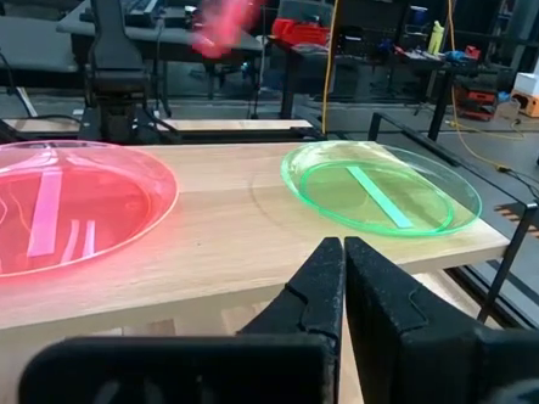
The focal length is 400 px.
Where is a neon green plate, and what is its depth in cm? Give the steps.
Position in the image: (374, 185)
Edge pixels: (281, 167), (479, 211)
Apparent size = √((479 − 281)² + (211 − 167)²) = 203 px
Real size ≈ 15.9 cm
Depth = focal length × real size ÷ apparent size = 400 × 15.9 ÷ 203 = 31.3 cm
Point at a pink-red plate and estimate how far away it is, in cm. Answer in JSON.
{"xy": [27, 208], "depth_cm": 23.4}
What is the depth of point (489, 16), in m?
3.763
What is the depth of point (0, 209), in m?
0.229
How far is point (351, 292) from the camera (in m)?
0.087
